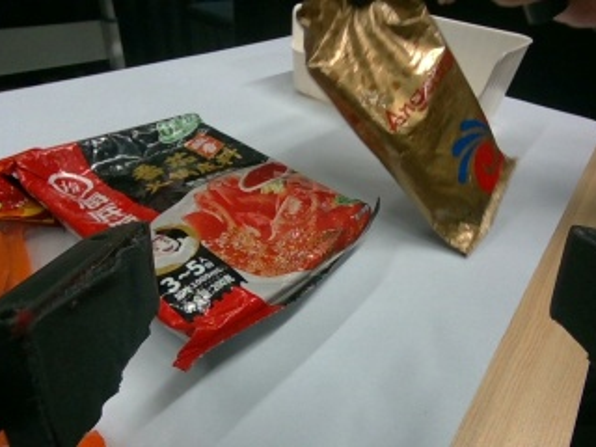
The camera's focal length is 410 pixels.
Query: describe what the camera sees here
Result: A shiny gold packet is tilted up in front of a white container, with a red and black food packet lying on a white table and dark gripper jaws at the edges.
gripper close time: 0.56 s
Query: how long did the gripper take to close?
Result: The gripper took 0.56 s to close.
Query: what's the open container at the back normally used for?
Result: It's normally used for holding or storing items.
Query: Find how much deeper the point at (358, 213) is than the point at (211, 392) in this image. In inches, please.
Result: 2.2 inches
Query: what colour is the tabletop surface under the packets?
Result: It's mostly white.
